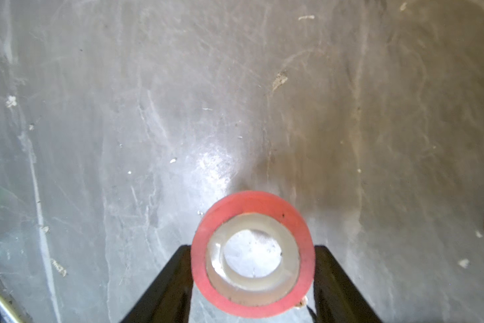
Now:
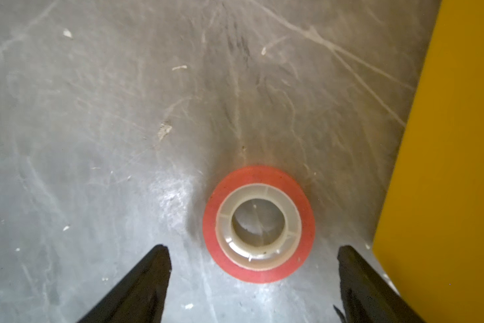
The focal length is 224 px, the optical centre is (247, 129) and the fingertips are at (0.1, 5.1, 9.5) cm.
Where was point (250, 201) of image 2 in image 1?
[355, 164]
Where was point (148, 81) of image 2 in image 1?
[271, 28]
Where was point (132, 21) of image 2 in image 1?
out of view
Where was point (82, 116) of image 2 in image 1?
[202, 58]
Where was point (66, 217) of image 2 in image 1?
[174, 151]
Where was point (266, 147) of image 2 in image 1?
[384, 111]
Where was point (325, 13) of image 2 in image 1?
out of view
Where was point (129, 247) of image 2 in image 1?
[227, 189]
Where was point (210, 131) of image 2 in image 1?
[327, 87]
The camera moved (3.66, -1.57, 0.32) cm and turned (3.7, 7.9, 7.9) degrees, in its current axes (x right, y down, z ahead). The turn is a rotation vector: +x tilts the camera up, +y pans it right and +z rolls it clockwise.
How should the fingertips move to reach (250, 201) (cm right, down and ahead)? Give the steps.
In image 1: (355, 164)
Lens distortion: small
Without the rotation = (355, 164) rotated by (-3.7, -7.9, -7.9) degrees = (325, 164)
Shift in x = 325 - 250 = 75 px
Pixels from centre = 325 - 247 = 78 px
Depth = (focal length * move right - pixels from centre * move ahead) / shift = (224 * 3.66 - 78 * 0.32) / 75 = (819.84 - 24.96) / 75 = 794.88 / 75 = 10.6 cm
Right of the camera ~ 0.1 cm
Down from the camera ~ 3.2 cm
From the fingertips = (right, down, depth) - fingertips = (0.1, 3.2, 10.6) - (0.1, 5.1, 9.5) = (0.0, -1.9, 1.1) cm
Between the fingers? no
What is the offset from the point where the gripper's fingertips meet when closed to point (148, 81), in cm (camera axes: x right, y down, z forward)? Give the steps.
In image 1: (271, 28)
Lens distortion: small
Without the rotation = (271, 28) rotated by (-3.7, -7.9, -7.9) degrees = (227, 45)
Shift in x = 227 - 148 = 79 px
Pixels from centre = 227 - 247 = -20 px
Depth = (focal length * move right - pixels from centre * move ahead) / shift = (224 * 3.66 - (-20) * 0.32) / 79 = (819.84 - (-6.4)) / 79 = 826.24 / 79 = 10.5 cm
Right of the camera ~ -4.7 cm
Down from the camera ~ -2.1 cm
From the fingertips = (right, down, depth) - fingertips = (-4.7, -2.1, 10.5) - (0.1, 5.1, 9.5) = (-4.8, -7.2, 1.0) cm
Between the fingers? no
